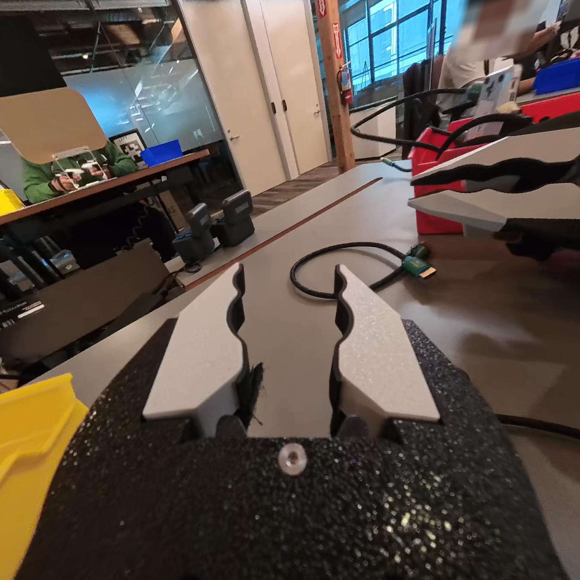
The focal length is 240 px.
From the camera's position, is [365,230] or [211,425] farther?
[365,230]

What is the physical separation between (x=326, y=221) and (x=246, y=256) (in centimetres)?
16.6

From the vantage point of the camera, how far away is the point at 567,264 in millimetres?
227

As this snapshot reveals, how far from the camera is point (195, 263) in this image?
447 mm

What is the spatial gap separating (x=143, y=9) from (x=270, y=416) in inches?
175.28

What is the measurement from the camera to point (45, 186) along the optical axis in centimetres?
149.1

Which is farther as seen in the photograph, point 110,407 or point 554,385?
point 554,385

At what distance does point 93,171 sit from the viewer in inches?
57.70

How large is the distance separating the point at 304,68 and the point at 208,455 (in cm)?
555.7

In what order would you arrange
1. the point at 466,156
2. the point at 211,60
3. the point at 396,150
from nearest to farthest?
the point at 466,156 → the point at 211,60 → the point at 396,150

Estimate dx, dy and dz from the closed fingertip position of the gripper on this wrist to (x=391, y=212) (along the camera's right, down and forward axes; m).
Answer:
(0.177, -0.120, 0.275)

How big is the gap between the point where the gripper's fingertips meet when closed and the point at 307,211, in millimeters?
427

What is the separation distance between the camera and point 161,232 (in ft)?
6.191

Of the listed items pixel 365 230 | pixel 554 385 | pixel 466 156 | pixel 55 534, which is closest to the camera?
pixel 55 534

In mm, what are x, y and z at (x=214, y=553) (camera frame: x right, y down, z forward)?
(-12, 42, 39)

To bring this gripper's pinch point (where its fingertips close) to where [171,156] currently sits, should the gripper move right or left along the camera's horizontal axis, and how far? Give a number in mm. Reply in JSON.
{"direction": "left", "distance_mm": 800}

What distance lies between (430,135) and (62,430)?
560mm

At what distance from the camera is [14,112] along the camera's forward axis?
3.242ft

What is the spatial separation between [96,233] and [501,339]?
188.0 cm

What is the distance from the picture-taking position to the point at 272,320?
0.270 metres

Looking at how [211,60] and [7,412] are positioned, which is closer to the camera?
[7,412]

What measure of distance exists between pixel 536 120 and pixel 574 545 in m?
0.494

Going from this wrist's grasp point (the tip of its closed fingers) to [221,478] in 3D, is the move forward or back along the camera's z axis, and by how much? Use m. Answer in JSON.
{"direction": "back", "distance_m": 0.105}

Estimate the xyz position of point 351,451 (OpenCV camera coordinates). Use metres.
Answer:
(0.013, 0.034, 0.051)

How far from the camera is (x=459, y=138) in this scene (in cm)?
34.8

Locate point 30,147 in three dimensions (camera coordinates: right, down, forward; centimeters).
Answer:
(-113.1, -62.3, 106.1)

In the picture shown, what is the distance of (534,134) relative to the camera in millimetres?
164
